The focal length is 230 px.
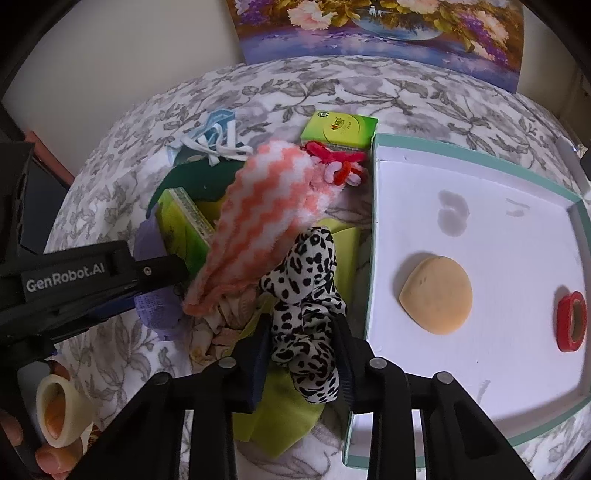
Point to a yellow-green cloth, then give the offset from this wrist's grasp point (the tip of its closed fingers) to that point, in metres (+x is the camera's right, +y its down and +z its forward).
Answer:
(288,414), offset (-0.008, 0.057, -0.014)

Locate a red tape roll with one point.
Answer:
(571, 321)

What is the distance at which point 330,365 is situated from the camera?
96 millimetres

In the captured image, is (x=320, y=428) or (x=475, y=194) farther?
(x=475, y=194)

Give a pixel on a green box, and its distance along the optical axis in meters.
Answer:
[340, 129], 0.175 meters

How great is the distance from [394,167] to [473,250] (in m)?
0.10

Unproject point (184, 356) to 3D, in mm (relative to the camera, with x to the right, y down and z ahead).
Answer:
(-92, 77, 153)

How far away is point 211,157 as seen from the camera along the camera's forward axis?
0.16m

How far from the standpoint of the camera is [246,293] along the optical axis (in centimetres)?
13.6

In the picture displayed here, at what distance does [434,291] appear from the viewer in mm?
120

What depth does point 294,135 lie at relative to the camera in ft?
0.71

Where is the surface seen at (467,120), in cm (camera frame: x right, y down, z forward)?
(21.5, -17.9, 18.9)

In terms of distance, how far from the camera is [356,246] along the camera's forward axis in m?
0.15

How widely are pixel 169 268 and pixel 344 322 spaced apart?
0.341 feet

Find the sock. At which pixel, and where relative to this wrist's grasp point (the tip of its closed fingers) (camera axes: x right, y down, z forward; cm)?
(266, 207), offset (-2.0, -6.7, -0.2)

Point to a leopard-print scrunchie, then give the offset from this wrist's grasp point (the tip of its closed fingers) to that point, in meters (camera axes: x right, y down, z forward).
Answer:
(307, 281), offset (0.002, -0.027, -0.025)

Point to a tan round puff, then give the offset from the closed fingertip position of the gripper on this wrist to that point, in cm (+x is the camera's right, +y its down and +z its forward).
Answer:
[438, 295], offset (8.3, -1.5, -1.0)

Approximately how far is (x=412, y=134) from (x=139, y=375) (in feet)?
1.19

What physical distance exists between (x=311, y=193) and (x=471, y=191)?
0.486 ft

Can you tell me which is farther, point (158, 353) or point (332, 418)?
point (158, 353)

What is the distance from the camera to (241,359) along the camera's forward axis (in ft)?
0.26

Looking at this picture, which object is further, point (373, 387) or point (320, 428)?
point (320, 428)

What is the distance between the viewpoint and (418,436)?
10.2cm
